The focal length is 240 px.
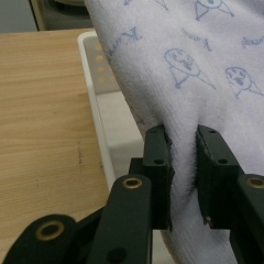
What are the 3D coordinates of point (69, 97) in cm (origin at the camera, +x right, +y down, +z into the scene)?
(-7.9, -4.4, 31.6)

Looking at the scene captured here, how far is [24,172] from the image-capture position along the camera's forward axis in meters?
0.25

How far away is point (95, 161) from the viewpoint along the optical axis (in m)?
0.25

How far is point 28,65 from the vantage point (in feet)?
1.18

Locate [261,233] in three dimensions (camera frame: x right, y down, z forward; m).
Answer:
(0.031, 0.025, 0.054)

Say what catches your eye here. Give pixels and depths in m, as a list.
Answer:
- towel [231,83]: 0.138 m

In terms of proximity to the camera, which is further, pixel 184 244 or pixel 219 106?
pixel 219 106

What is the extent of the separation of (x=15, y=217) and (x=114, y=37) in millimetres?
186

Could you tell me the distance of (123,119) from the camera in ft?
0.98

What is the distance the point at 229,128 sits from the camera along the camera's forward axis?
0.12 m

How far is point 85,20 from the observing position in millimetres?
1649

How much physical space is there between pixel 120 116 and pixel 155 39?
7.91 inches

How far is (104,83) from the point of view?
31.7cm

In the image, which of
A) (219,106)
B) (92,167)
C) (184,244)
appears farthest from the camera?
(92,167)

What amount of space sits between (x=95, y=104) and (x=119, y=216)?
153 mm

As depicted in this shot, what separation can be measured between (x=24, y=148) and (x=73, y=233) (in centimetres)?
22.8

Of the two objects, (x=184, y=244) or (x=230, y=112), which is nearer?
(x=184, y=244)

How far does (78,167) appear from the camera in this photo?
24.9cm
